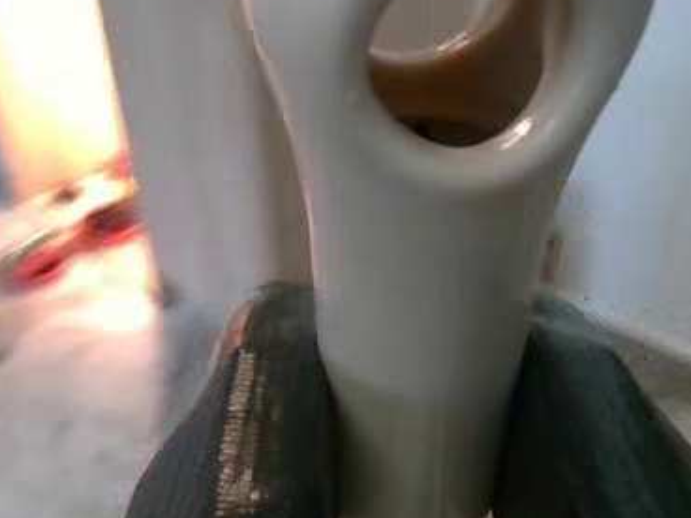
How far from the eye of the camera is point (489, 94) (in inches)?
2.69

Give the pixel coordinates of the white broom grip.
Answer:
[447,198]

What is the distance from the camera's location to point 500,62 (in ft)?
0.22

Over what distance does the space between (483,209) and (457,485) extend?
3.5cm

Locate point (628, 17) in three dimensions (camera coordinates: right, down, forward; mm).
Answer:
(22, -19, 61)

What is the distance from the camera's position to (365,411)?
0.07 m

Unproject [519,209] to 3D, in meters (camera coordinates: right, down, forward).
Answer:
(0.014, -0.004, 0.063)

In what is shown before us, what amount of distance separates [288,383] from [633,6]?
0.04 m

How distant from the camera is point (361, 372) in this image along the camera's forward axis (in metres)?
0.07

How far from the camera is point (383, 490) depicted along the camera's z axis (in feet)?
0.27

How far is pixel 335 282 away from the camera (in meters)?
0.07

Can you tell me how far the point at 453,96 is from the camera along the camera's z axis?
6.9cm

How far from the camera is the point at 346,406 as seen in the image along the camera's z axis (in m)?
0.07

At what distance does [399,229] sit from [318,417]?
0.02 metres

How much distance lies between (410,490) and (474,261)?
30 mm
